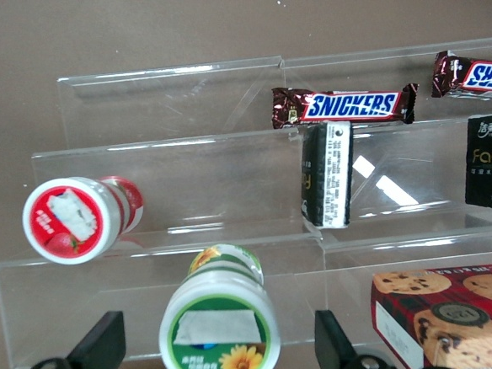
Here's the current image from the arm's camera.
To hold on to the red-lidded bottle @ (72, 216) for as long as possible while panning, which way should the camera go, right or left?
Left.
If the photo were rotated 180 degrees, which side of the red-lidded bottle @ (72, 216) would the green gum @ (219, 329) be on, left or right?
Left.
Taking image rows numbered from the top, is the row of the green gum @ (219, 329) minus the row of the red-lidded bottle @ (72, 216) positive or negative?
Positive.
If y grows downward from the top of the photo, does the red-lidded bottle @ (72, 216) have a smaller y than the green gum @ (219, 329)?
Yes.
